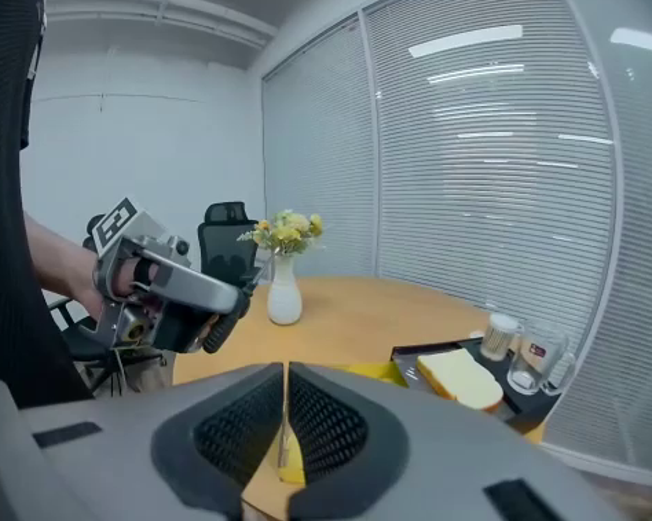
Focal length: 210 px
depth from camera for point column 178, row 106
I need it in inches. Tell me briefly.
I'd say 49.6 inches.
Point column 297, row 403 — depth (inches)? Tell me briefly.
Around 3.7 inches.
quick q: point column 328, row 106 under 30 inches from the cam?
No.
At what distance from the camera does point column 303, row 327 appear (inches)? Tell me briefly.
Looks like 22.4 inches.
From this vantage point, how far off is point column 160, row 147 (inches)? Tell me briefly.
48.6 inches from the camera.
